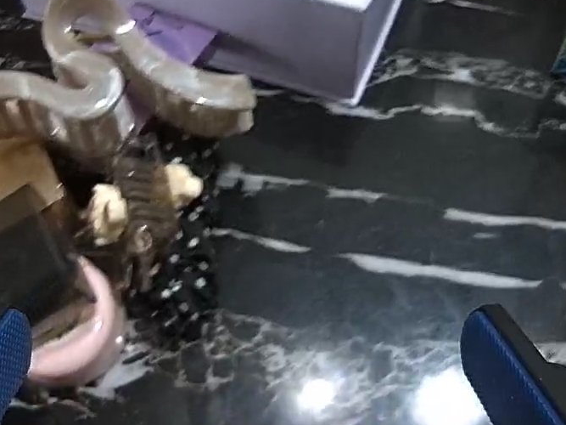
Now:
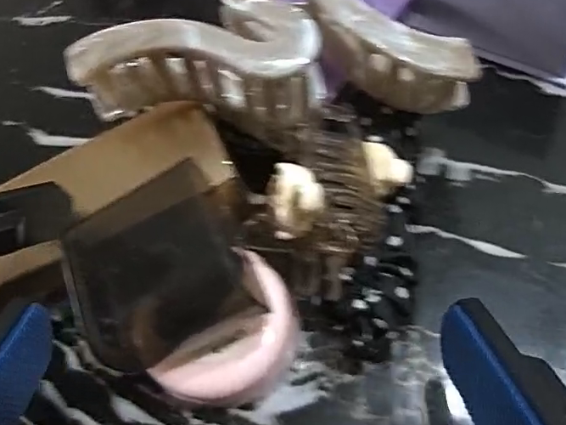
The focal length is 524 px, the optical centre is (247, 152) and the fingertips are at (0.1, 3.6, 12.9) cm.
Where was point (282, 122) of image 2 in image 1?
[100, 151]
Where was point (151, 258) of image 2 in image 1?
[2, 265]
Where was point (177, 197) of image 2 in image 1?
[21, 215]
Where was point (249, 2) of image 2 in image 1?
[70, 55]
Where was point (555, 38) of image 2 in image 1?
[336, 68]
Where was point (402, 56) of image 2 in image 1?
[191, 95]
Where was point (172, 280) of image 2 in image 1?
[20, 282]
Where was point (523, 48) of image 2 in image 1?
[312, 77]
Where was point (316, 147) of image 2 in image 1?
[127, 170]
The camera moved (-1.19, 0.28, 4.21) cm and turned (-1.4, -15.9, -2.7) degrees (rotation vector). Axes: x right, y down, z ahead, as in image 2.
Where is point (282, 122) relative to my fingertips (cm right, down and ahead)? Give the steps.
Same point in image 1: (100, 151)
Lens distortion: too large to triangulate
Estimated depth ≈ 16.5 cm
Right of the camera = (x − centre x) × depth ÷ focal length = (282 − 247) × 16.5 ÷ 524 = 1.1 cm
Down from the camera = (y − centre y) × depth ÷ focal length = (122 − 152) × 16.5 ÷ 524 = -0.9 cm
Offset = (right, down, depth) − fingertips = (1.1, -0.9, 16.5) − (0.1, 3.6, 12.9) = (1.0, -4.5, 3.6) cm
Between the fingers? no
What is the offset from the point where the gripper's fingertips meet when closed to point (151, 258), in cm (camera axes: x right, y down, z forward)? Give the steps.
Same point in image 1: (2, 265)
Lens distortion: too large to triangulate
Estimated depth ≈ 13.7 cm
Right of the camera = (x − centre x) × depth ÷ focal length = (151 − 247) × 13.7 ÷ 524 = -2.5 cm
Down from the camera = (y − centre y) × depth ÷ focal length = (258 − 152) × 13.7 ÷ 524 = 2.8 cm
Offset = (right, down, depth) − fingertips = (-2.5, 2.8, 13.7) − (0.1, 3.6, 12.9) = (-2.6, -0.8, 0.8) cm
Between the fingers? maybe
